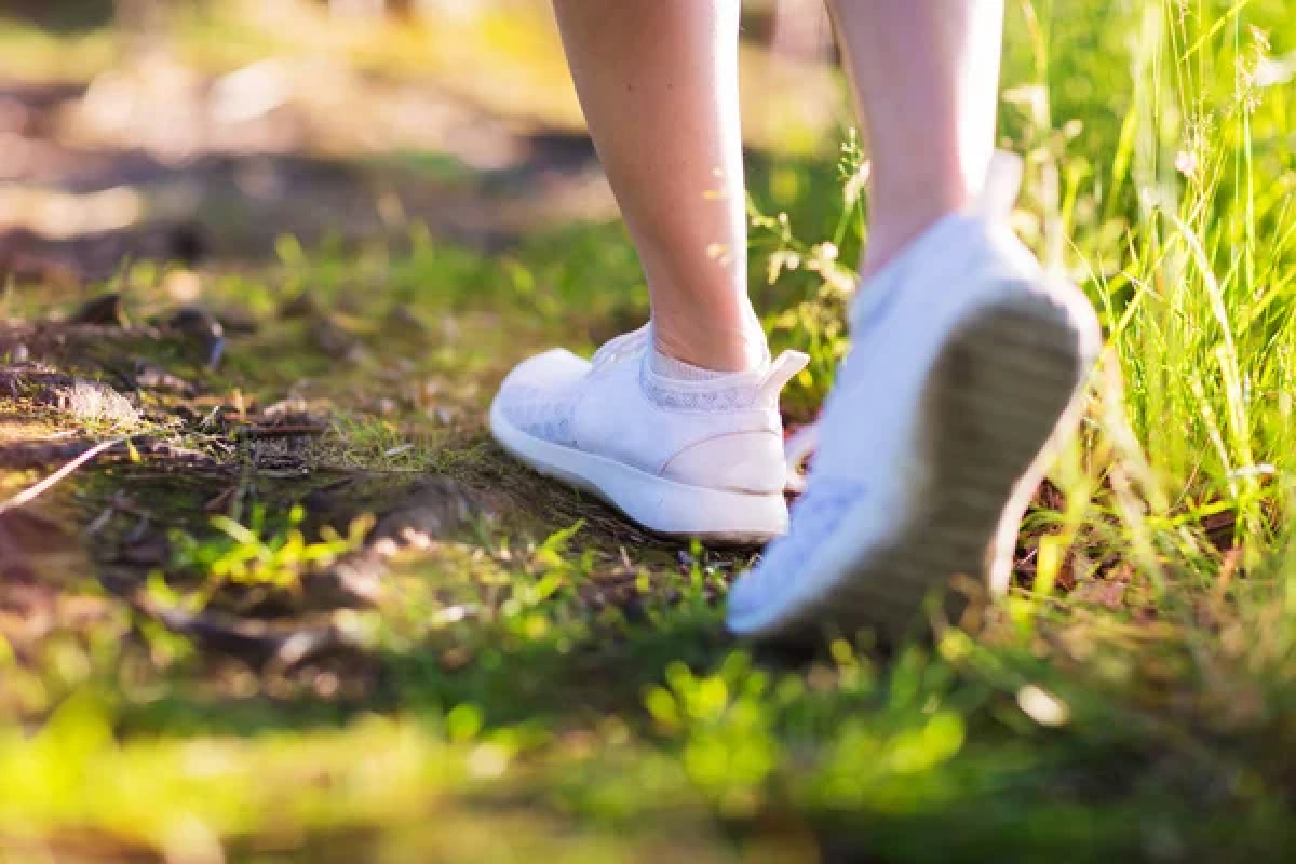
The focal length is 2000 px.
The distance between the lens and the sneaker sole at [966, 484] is 1013 mm.
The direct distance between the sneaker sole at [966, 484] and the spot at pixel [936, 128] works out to 200 mm.
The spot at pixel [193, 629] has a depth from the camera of 1034 mm.
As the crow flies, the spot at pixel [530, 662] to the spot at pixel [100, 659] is 218 mm.
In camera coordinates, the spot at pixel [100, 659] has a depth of 995 mm.
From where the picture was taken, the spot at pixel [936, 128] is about 1075 mm away.
